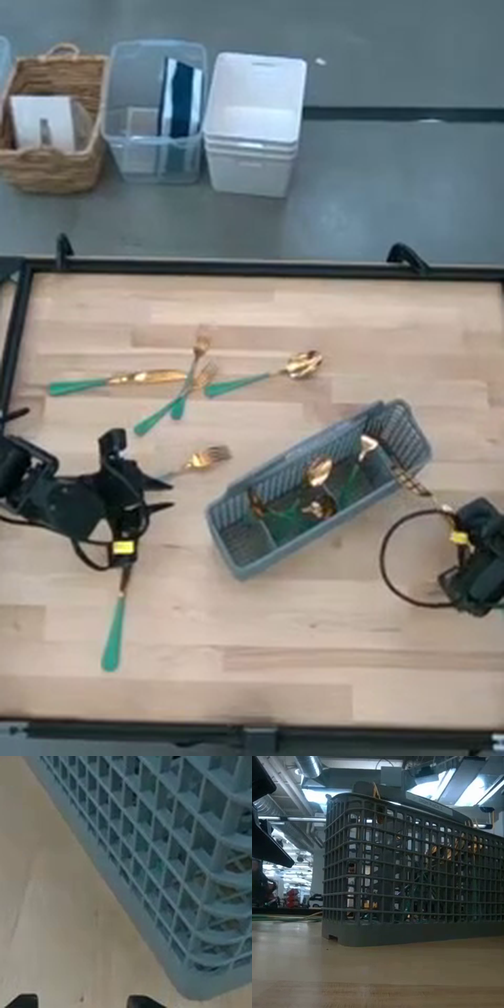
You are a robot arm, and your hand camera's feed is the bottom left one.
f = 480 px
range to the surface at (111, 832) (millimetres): 222
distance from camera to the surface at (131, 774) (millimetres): 190
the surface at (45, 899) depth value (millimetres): 245
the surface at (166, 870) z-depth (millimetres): 184
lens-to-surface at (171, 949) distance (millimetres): 204
